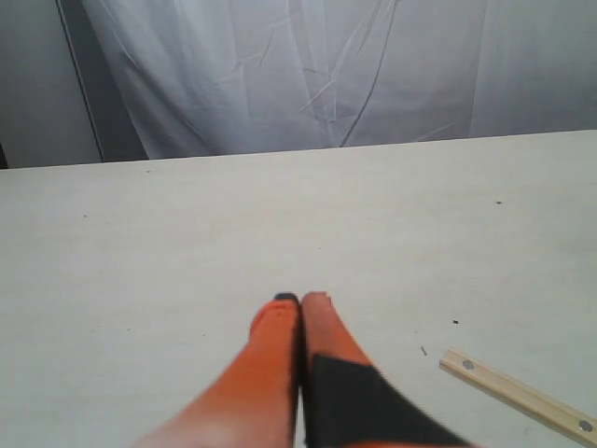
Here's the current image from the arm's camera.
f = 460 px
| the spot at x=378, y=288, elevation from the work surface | 0.000 m |
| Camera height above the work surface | 0.274 m |
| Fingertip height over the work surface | 0.188 m |
